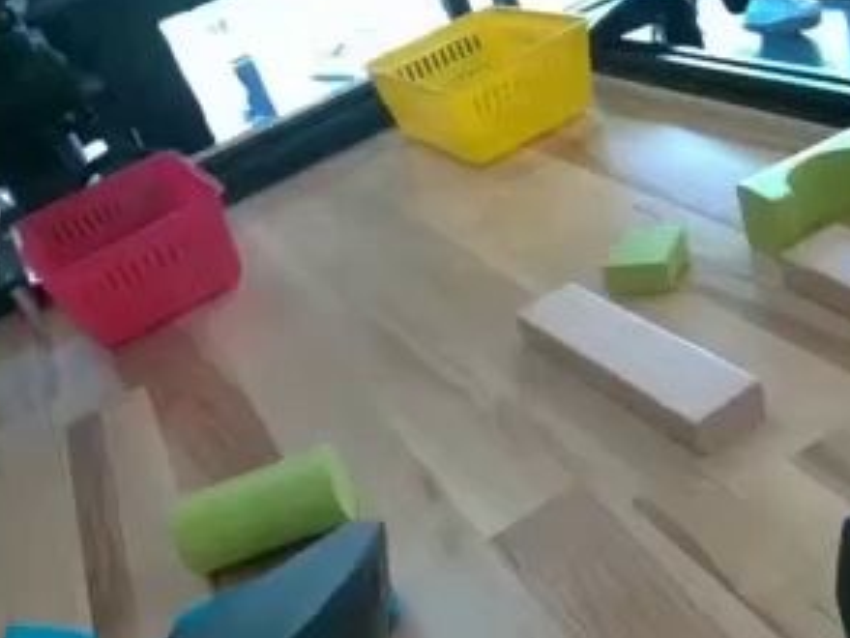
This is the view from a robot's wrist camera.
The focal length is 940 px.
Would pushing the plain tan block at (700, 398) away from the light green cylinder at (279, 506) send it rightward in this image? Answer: Yes
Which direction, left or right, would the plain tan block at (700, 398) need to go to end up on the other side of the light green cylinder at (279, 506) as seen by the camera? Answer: Left
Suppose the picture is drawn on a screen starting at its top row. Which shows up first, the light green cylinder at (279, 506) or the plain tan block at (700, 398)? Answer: The plain tan block
